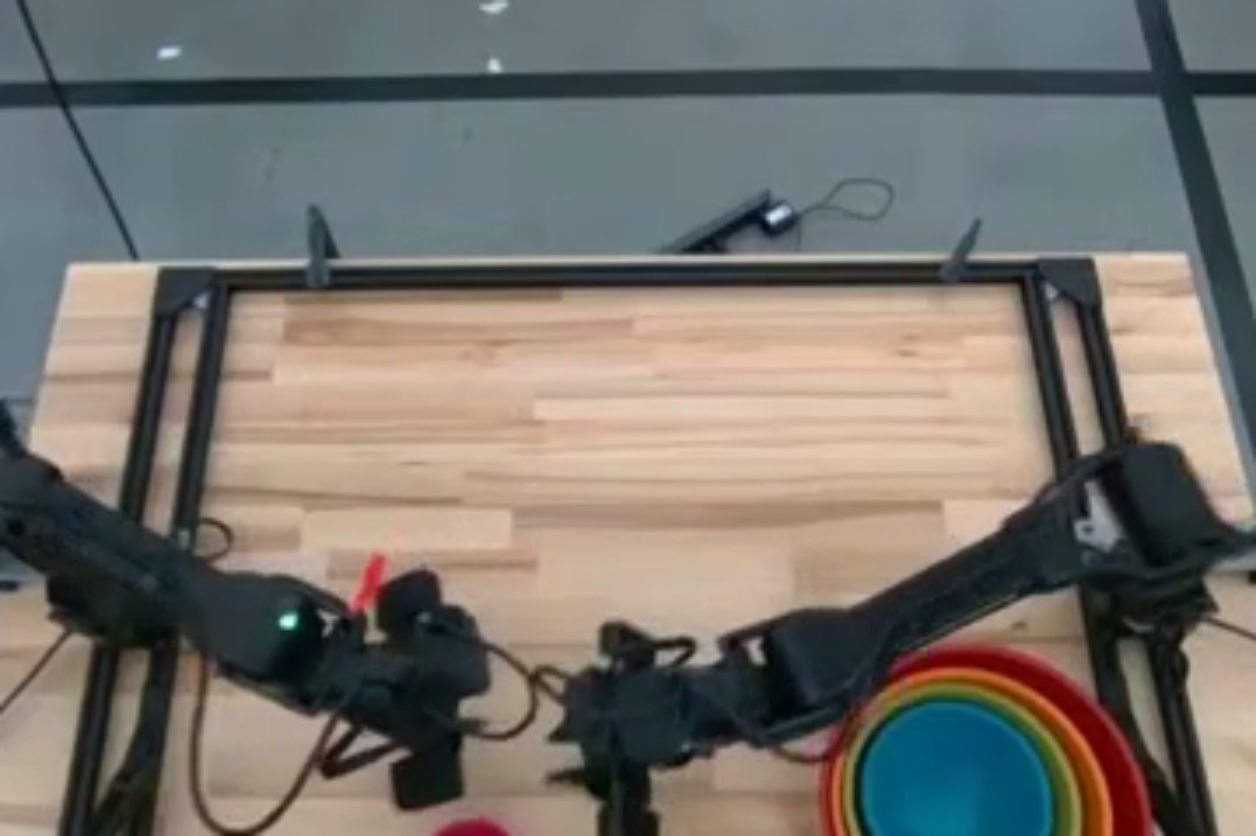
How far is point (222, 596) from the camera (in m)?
0.736
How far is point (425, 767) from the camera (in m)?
0.856
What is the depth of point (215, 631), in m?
0.731
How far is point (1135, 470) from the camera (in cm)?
69.3
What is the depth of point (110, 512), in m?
0.699
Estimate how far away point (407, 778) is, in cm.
86.2
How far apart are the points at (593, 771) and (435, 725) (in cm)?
13.7
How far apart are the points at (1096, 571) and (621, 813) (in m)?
0.368
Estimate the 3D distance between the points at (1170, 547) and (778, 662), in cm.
25.9
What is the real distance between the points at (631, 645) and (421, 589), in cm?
17.8
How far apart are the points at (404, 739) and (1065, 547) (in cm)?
44.3
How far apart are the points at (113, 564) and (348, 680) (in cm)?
16.9
